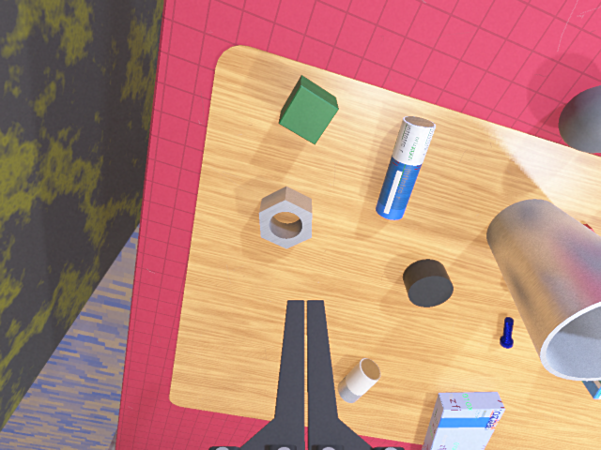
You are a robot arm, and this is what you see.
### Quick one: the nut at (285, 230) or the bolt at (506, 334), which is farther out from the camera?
bolt

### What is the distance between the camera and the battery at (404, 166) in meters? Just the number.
0.235

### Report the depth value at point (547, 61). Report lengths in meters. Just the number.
0.217

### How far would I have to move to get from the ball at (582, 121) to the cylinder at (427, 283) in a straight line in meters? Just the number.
0.151

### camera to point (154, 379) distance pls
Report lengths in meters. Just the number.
0.426

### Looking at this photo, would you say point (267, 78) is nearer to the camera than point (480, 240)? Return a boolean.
true

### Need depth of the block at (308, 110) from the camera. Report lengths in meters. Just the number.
0.209

